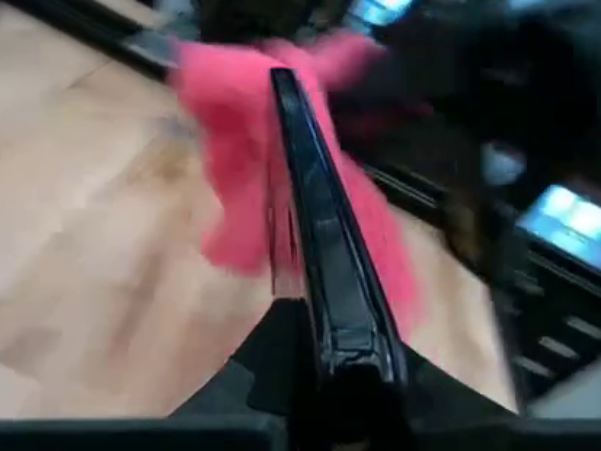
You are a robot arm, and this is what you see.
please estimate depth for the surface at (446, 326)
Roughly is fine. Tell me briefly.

Estimated at 43 cm.

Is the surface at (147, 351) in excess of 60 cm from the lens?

No.

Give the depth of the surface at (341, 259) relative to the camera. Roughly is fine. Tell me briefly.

About 8 cm.

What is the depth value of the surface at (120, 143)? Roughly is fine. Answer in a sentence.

The depth is 41 cm.

